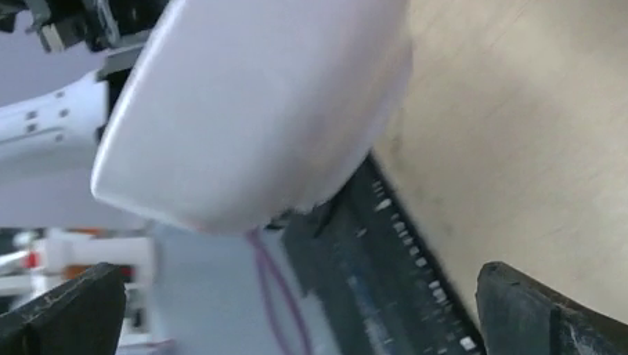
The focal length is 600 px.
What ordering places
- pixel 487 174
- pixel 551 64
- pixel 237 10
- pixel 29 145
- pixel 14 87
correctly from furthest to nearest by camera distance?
1. pixel 14 87
2. pixel 29 145
3. pixel 487 174
4. pixel 551 64
5. pixel 237 10

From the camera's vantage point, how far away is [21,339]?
9.3 cm

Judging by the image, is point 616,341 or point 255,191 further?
point 255,191

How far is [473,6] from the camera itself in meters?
0.33

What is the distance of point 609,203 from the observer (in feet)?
0.82

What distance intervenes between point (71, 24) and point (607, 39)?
0.21 m

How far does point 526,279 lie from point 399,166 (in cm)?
26.1

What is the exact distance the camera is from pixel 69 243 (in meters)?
0.83

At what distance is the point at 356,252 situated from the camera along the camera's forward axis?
16.33 inches

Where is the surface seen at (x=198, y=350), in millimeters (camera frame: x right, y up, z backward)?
(-138, -207, -705)

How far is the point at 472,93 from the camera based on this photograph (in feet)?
1.08

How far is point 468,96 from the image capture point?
33.3 cm

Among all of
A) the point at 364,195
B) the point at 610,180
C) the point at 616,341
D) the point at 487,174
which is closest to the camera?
the point at 616,341

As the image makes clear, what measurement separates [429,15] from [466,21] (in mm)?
36

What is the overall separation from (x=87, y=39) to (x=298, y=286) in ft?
1.01

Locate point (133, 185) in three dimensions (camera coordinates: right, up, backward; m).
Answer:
(-0.041, -0.002, -0.135)

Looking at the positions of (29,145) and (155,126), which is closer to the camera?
(155,126)

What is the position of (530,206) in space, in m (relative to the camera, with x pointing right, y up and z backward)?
(0.103, -0.014, -0.288)

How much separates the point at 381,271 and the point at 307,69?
10.90 inches

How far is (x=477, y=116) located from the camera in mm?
324

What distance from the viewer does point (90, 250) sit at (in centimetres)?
83.8

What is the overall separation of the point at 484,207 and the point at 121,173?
225 millimetres

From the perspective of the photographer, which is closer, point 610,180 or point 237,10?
point 237,10
